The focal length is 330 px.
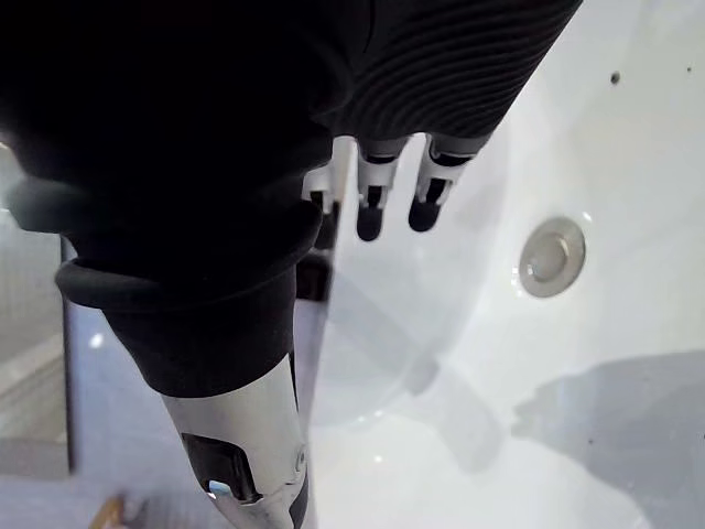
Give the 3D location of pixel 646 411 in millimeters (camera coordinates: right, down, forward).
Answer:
(131, 58, 144)

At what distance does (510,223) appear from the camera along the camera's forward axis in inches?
10.15

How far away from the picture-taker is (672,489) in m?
0.13

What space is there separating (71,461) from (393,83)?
591 mm

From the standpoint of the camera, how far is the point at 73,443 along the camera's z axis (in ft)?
1.41

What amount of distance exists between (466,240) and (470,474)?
177 millimetres

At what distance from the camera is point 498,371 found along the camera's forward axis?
0.24m

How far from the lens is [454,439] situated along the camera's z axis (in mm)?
254

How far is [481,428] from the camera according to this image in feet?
0.77

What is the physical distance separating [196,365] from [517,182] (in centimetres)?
25.8

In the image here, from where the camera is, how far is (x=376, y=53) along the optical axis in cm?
6.0

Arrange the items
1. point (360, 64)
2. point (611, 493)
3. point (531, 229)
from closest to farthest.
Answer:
point (360, 64) → point (611, 493) → point (531, 229)

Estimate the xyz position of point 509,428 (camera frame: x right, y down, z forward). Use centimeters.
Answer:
(10.5, 9.6, 21.3)

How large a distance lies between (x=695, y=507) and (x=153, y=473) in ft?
1.77

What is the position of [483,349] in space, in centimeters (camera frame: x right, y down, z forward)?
(11.0, 5.8, 26.5)

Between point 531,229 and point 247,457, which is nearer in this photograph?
point 247,457

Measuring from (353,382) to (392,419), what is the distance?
50mm

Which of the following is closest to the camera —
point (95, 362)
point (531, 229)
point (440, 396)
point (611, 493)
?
point (611, 493)

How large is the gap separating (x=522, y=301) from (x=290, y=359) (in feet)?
0.72

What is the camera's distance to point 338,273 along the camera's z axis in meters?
0.31

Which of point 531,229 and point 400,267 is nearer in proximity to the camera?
point 531,229

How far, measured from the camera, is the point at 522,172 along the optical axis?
0.24m

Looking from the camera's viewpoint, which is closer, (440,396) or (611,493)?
(611,493)
